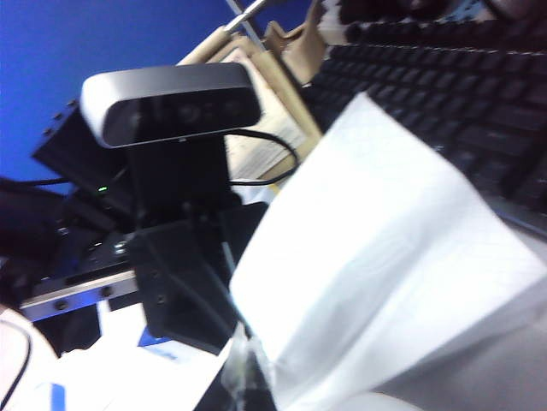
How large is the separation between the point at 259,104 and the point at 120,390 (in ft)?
1.136

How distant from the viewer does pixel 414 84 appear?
1.059ft

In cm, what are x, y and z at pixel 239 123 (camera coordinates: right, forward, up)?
(-1.8, 18.1, 3.7)

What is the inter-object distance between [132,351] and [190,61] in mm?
304

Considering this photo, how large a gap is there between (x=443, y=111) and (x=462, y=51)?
58 millimetres

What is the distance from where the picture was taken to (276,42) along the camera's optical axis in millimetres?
563

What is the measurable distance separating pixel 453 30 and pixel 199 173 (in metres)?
0.255

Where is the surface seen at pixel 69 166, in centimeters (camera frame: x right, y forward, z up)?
(-12.2, 22.8, 2.2)

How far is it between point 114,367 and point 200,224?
308 millimetres

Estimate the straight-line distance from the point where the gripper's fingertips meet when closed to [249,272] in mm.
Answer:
60

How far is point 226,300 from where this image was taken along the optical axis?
0.162 m

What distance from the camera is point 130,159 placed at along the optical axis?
0.186m

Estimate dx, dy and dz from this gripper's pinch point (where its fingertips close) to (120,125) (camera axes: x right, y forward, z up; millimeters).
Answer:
(-54, 59, 68)

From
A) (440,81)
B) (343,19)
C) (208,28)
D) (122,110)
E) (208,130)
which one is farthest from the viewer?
(208,28)

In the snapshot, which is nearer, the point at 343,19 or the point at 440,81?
the point at 440,81

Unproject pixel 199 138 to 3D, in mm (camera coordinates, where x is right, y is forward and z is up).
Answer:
(-39, 194, 33)

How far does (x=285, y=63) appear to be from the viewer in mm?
410

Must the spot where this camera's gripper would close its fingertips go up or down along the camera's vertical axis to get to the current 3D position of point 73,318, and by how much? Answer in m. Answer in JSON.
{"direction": "down", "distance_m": 0.293}

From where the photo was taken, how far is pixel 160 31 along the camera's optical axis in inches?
22.36

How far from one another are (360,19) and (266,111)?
0.555 feet

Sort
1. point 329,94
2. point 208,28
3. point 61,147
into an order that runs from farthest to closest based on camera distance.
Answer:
point 208,28 > point 329,94 > point 61,147

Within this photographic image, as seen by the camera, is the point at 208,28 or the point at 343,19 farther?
the point at 208,28

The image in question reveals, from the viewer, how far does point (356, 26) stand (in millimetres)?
443

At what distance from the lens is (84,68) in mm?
546

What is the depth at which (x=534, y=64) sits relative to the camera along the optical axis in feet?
0.819

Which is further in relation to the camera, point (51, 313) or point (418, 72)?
point (418, 72)

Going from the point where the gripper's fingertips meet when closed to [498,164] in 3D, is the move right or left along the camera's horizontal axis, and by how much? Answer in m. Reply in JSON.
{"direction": "right", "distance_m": 0.140}
